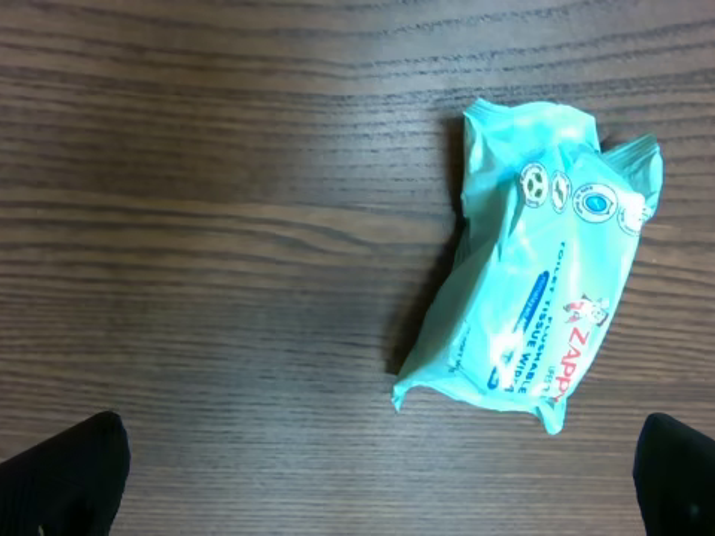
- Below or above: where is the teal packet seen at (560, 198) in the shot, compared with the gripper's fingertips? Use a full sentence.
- In the shot, the teal packet seen at (560, 198) is above the gripper's fingertips.
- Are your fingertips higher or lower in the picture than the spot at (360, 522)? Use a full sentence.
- The fingertips are higher in the picture.
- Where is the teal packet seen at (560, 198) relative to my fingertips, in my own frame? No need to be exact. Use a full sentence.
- Seen from the gripper's frame, the fingertips reach the teal packet by moving 6 centimetres right, 2 centimetres up and 8 centimetres forward.
